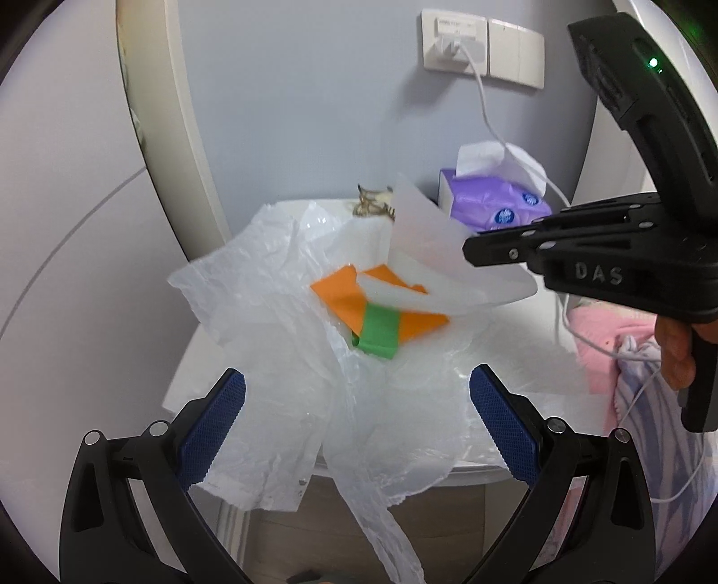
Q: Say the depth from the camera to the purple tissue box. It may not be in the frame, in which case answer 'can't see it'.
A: 27.0 centimetres
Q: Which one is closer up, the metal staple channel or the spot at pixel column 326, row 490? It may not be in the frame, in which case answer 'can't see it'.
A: can't see it
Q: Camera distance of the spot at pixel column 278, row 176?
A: 37.6 centimetres
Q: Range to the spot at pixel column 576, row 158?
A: 27.2 centimetres
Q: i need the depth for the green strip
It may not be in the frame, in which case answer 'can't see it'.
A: 22.0 centimetres
